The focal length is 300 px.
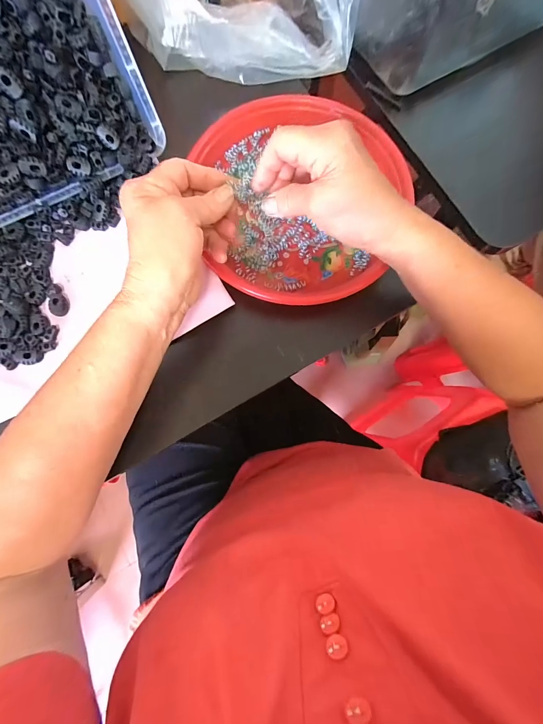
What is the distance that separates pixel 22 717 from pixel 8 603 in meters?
0.06

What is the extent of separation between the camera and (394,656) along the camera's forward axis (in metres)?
0.16

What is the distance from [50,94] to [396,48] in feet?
1.27

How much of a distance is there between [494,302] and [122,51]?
37.6 centimetres

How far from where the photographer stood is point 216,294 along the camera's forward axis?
0.31 m

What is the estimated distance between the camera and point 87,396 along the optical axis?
0.21m

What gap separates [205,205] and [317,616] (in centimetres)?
29.7

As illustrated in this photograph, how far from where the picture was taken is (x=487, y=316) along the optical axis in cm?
24.5

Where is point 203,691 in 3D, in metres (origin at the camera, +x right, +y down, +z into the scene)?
(-0.037, 0.178, 0.164)

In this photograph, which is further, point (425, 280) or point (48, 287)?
point (48, 287)

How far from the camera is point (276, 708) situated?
6.04 inches

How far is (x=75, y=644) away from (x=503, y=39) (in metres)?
0.71

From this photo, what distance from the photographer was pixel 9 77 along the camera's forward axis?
0.895ft

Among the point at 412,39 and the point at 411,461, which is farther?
the point at 411,461

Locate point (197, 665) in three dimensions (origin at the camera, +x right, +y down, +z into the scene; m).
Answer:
(-0.043, 0.177, 0.177)

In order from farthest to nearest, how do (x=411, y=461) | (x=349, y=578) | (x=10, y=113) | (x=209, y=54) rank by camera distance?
(x=411, y=461) > (x=209, y=54) > (x=10, y=113) > (x=349, y=578)

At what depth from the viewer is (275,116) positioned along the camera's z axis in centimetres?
34.8

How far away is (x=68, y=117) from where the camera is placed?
30.0cm

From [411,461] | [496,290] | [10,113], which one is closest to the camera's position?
[496,290]

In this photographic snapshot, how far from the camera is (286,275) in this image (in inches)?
12.83

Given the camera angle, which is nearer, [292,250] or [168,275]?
[168,275]

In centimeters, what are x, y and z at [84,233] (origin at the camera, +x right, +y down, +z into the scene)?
(-20.5, -14.1, 33.4)

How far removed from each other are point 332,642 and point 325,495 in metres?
0.11
